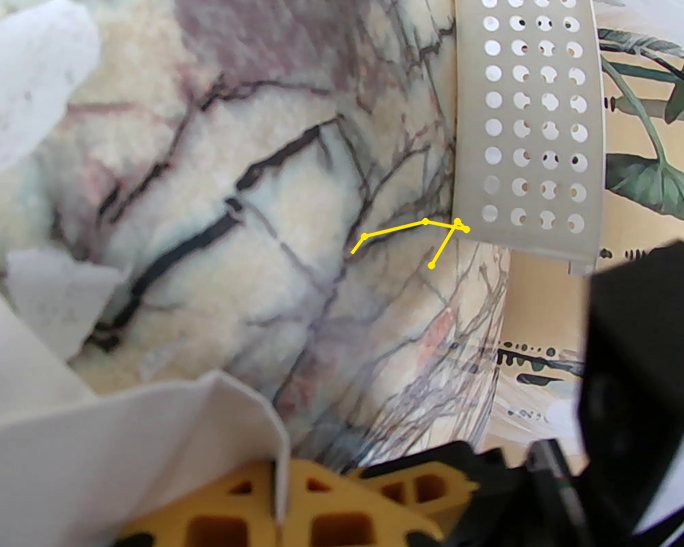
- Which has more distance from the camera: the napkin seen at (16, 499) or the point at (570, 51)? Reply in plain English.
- That's the point at (570, 51).
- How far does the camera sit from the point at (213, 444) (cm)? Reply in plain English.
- It's 7.6 centimetres away.
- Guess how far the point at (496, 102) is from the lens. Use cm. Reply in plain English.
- Looks like 21.6 centimetres.
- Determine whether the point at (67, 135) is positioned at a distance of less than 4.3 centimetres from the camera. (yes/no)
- no
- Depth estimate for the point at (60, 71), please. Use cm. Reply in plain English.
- 5.3 centimetres from the camera.
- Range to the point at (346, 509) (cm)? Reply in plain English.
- It's roughly 7.1 centimetres from the lens.
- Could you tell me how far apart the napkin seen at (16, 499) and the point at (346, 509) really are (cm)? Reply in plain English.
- Around 5.3 centimetres, point to point.
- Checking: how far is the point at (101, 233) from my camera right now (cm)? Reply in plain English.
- It's 6.6 centimetres away.
